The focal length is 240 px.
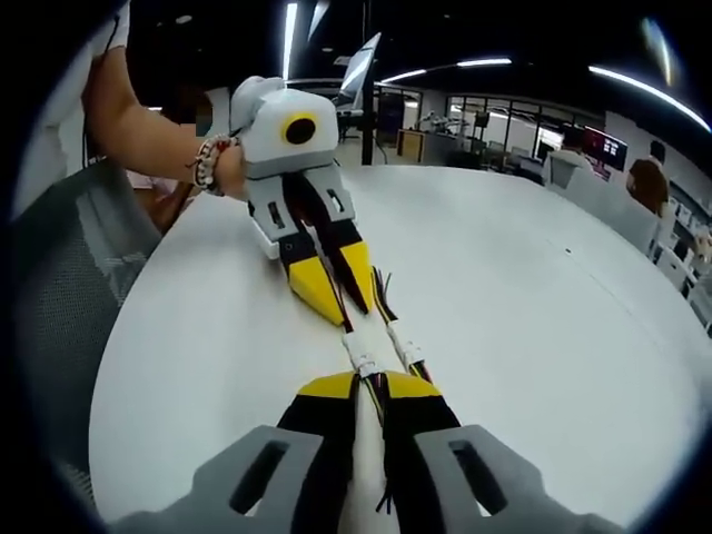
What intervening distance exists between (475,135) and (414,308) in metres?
6.091

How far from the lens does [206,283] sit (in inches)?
7.30

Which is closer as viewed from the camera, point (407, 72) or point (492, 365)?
point (492, 365)

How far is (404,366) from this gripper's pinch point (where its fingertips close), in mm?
14

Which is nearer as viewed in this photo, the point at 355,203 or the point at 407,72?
the point at 355,203

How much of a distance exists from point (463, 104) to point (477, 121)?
2.199 metres

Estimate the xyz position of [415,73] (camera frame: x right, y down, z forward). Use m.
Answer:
(1.338, -5.185, 4.494)

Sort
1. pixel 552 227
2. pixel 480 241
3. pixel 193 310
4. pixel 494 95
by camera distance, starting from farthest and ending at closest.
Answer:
pixel 494 95 → pixel 552 227 → pixel 480 241 → pixel 193 310

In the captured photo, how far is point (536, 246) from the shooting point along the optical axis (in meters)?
0.272

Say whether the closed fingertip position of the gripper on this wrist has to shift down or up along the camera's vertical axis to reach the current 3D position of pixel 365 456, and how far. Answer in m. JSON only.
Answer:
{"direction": "down", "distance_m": 0.036}

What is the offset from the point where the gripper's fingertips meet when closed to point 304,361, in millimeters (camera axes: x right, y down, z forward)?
(-49, 1, 6)

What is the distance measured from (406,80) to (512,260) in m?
7.146

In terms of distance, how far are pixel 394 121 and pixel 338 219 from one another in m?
6.526

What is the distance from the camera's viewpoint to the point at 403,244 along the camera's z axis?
0.252 metres

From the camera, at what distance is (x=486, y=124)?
353.1 centimetres

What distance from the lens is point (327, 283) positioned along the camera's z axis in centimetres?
15.2

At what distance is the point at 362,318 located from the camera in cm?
16.4

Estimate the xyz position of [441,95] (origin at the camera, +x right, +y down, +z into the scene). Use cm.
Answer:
(219.1, -502.7, 511.3)

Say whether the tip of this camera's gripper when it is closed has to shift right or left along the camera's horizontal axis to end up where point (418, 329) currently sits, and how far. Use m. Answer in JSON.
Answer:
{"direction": "right", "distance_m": 0.026}

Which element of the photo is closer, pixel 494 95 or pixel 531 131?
pixel 531 131

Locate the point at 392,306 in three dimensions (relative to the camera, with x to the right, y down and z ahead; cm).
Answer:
(2.1, 2.8, 17.5)

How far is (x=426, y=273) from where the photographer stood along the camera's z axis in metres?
0.211

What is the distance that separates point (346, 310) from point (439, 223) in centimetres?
20.1

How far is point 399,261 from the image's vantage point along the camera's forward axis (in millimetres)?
224

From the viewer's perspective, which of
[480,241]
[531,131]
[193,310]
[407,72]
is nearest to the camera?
[193,310]

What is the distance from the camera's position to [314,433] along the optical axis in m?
0.060

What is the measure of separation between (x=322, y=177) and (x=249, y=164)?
0.062m
